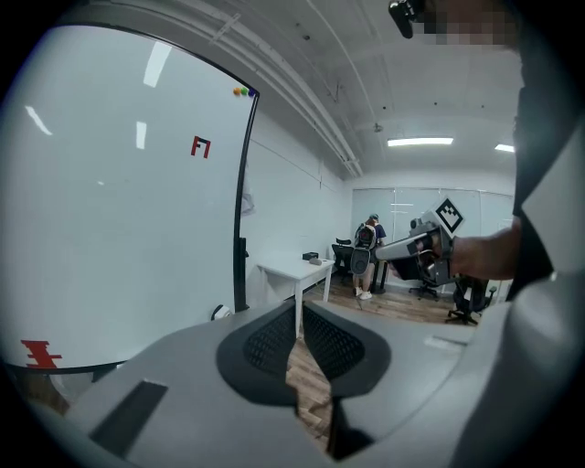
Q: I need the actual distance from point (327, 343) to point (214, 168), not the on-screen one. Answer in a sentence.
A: It's about 44.1cm.
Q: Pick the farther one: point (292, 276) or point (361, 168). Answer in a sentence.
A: Point (361, 168) is further away.
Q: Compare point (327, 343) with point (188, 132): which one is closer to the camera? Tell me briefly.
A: Point (327, 343), by the look of it.
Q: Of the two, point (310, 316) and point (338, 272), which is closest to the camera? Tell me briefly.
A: Closer: point (310, 316)
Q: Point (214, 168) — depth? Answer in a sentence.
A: I'd estimate 33.8cm.
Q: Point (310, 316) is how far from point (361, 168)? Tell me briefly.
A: Around 417.4cm.
